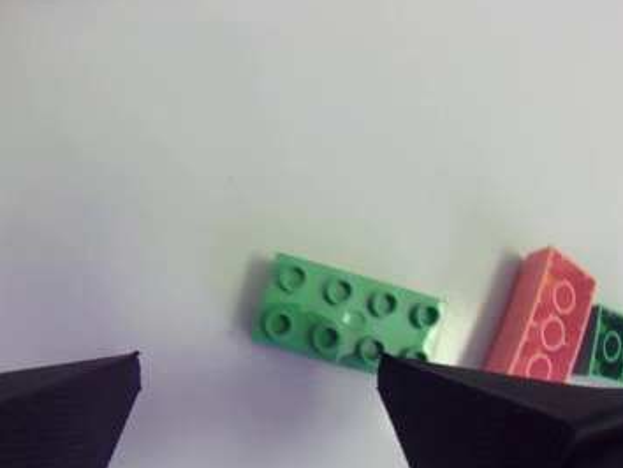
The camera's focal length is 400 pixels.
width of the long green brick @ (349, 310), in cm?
3.1

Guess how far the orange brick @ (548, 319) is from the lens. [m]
0.126

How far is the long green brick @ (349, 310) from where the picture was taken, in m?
0.131

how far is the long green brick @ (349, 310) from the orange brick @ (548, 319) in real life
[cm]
8.2

